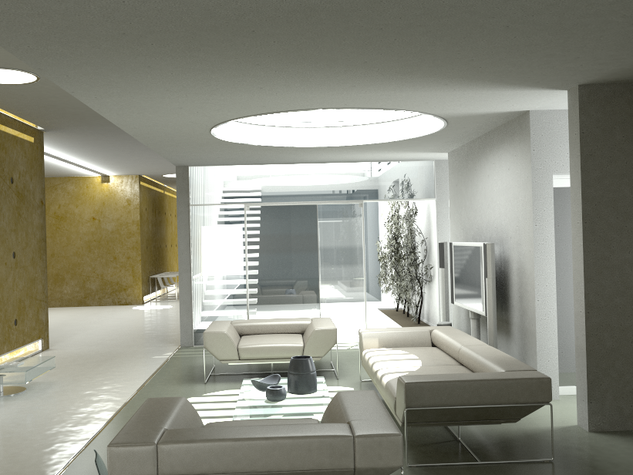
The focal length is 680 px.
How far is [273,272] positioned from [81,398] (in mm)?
3891

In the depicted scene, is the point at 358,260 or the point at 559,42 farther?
the point at 358,260

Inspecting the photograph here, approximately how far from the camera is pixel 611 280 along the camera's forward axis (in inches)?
212

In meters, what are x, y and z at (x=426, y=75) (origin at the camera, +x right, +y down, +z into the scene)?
(0.78, -1.15, 4.87)

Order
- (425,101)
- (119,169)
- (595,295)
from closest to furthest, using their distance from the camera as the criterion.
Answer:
1. (595,295)
2. (425,101)
3. (119,169)

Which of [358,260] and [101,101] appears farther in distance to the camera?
[358,260]

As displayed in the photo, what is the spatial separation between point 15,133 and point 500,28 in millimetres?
7426

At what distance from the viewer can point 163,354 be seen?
9.53m

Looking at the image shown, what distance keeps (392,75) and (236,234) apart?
226 inches

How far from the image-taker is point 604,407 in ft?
17.6

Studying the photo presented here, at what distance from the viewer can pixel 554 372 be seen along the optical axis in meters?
6.41

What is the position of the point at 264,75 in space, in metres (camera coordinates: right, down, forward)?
(-0.36, -1.12, 4.74)

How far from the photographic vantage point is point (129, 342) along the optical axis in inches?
422

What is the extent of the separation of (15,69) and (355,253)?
541 centimetres

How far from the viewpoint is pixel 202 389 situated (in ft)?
23.7

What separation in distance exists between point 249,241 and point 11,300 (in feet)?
11.0

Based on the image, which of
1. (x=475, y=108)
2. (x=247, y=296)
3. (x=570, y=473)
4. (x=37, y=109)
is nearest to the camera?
(x=570, y=473)

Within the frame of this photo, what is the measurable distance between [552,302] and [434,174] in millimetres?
4277

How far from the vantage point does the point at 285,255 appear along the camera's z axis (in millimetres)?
10228

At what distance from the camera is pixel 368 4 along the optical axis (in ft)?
11.0

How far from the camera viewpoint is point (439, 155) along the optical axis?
32.2 feet

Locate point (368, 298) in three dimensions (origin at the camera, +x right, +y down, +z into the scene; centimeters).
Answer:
(126, 146, 1648)

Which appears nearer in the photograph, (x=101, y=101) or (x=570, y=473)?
(x=570, y=473)
